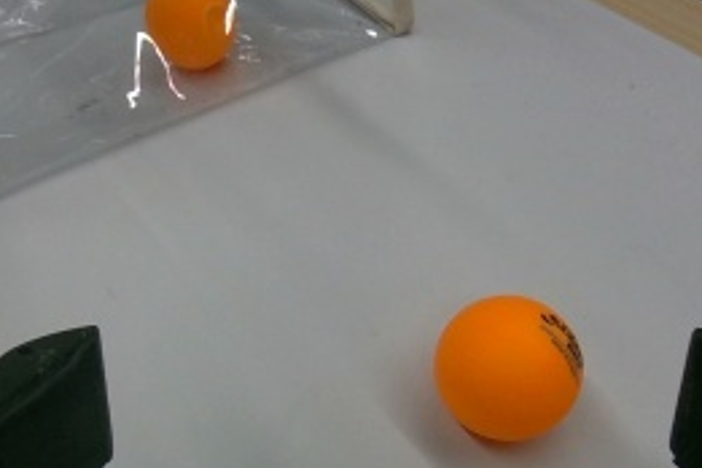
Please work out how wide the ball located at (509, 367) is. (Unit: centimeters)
about 3.8 cm
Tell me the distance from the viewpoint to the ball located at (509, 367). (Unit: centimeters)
about 14.5 cm
